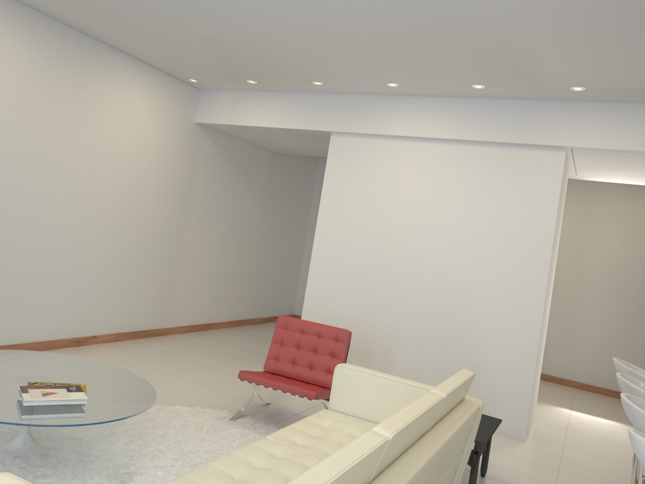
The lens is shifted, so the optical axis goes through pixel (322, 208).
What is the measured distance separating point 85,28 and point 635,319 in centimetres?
785

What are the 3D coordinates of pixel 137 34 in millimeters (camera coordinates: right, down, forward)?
(-1767, -1669, 5331)

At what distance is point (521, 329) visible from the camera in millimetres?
5258

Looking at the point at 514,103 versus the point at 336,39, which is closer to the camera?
the point at 336,39

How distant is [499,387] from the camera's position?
17.3ft

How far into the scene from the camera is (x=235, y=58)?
5.59 m

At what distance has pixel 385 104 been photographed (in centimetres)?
604

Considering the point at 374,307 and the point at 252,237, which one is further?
the point at 252,237

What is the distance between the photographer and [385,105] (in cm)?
604

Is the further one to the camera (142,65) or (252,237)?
(252,237)

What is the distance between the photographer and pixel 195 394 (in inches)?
196

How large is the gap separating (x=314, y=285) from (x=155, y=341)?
211 centimetres

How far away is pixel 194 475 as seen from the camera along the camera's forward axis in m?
2.46

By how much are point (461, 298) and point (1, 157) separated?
4481 mm

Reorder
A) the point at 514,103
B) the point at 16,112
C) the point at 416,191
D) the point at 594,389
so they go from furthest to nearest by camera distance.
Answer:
the point at 594,389 → the point at 416,191 → the point at 514,103 → the point at 16,112

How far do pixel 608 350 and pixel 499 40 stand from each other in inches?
226

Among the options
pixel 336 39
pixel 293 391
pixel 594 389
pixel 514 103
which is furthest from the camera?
pixel 594 389

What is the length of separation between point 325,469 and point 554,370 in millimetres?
7636

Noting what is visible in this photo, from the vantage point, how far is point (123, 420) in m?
4.08

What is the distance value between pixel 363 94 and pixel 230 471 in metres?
4.45

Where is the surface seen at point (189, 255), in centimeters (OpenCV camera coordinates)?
(-176, 62, 741)

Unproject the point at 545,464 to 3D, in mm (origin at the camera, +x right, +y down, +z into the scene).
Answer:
(1846, 2119, 4623)

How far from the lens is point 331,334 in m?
4.81
